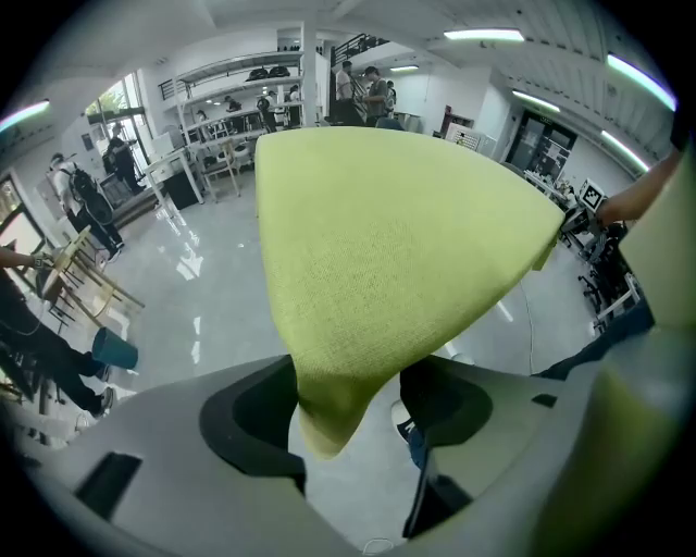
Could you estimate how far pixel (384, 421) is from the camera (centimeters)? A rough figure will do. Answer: 77 cm.
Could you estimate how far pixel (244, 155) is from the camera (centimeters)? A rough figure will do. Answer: 240 cm.
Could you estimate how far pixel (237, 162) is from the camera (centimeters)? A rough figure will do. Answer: 245 cm.
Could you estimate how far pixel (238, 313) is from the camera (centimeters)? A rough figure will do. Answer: 103 cm.
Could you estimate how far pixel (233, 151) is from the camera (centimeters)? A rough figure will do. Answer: 233 cm.
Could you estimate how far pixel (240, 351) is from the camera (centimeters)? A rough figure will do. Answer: 88 cm.
